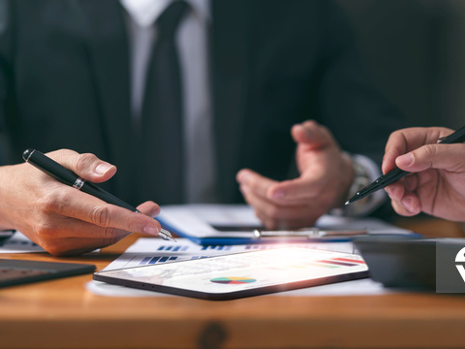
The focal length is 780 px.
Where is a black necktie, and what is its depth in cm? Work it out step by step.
Position in the image: (163, 115)
Opposite edges: (159, 203), (174, 1)
Span in pixels = √((174 - 159)² + (203 - 1)²) = 203 px
Actual span ≈ 24.8 cm
Distance from the camera = focal length × actual span / span in pixels = 780 × 24.8 / 203 = 95.3 cm
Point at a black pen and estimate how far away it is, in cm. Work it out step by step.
Position in the image: (79, 182)
Opposite edges: (25, 151), (174, 240)
Span in pixels = √((174 - 25)² + (240 - 151)²) = 174 px
Actual span ≈ 12.5 cm
Distance from the camera = focal length × actual span / span in pixels = 780 × 12.5 / 174 = 56.0 cm
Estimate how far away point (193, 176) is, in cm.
98.9
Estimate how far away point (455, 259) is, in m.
0.47
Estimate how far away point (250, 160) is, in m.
1.03
